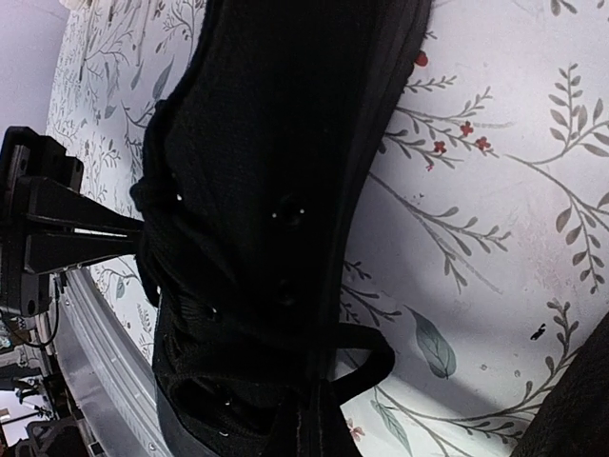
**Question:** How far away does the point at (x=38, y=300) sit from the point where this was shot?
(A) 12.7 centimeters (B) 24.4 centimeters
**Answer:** (A)

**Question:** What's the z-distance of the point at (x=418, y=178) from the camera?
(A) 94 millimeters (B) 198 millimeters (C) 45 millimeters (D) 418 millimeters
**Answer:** (A)

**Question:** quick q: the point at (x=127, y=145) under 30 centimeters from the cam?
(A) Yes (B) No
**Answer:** (A)

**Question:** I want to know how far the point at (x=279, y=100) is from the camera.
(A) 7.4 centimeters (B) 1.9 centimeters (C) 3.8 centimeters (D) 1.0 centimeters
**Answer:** (A)

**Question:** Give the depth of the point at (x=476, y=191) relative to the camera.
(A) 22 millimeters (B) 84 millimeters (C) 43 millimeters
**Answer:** (B)

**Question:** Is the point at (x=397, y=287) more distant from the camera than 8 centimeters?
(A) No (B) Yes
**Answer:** (B)

